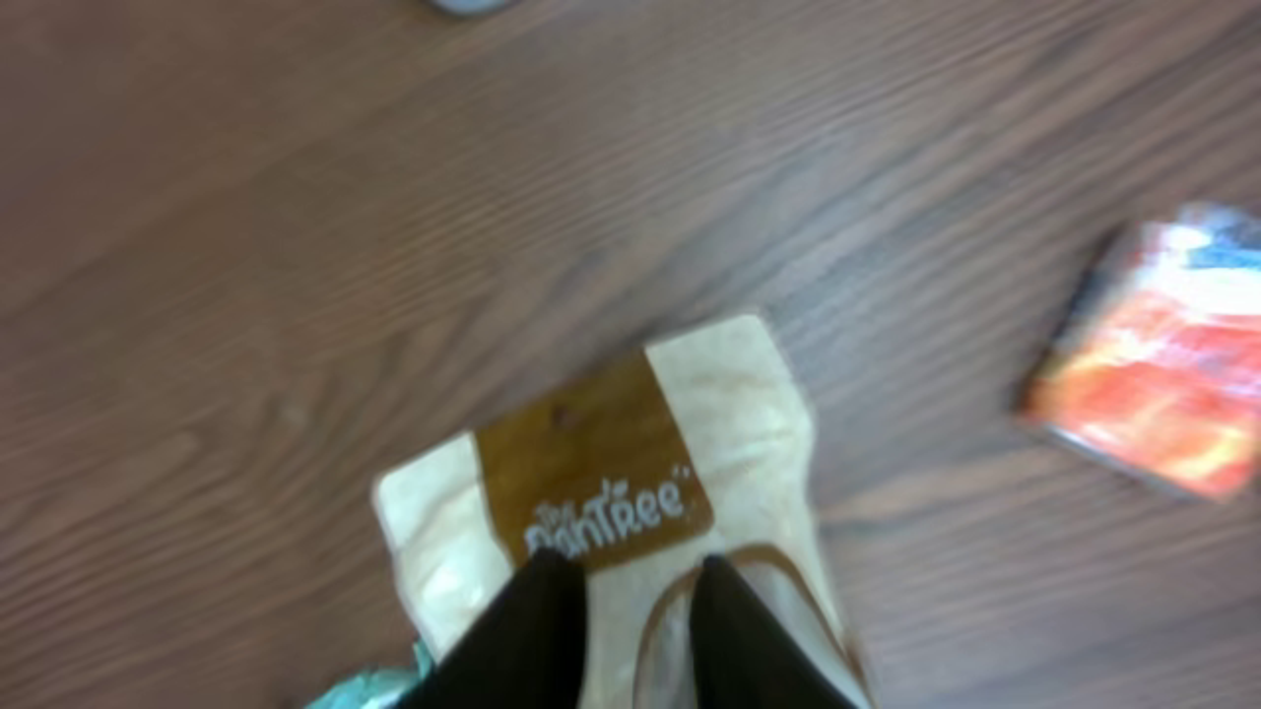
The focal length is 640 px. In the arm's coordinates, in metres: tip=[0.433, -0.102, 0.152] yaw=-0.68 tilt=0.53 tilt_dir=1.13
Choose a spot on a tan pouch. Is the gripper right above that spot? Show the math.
Tan pouch: pixel (631, 463)
Spot straight below the gripper: (677, 483)
Error right in the picture: about -0.015 m
Error up in the picture: about 0.006 m
Picture right, in the arm's axes = (cos(yaw), sin(yaw)) = (cos(-0.68), sin(-0.68)) = (0.778, -0.629)
Picture up, in the arm's axes = (-sin(yaw), cos(yaw)) = (0.629, 0.778)
Move = error right * picture right + error up * picture up = -0.015 * (0.778, -0.629) + 0.006 * (0.629, 0.778) = (-0.008, 0.014) m
New position = tip + move = (0.433, -0.102) + (-0.008, 0.014) = (0.425, -0.088) m
Length of the move = sqrt((-0.008)^2 + 0.014^2) = 0.016 m
Lined up (within 0.02 m)? 0.016 < 0.02, so yes
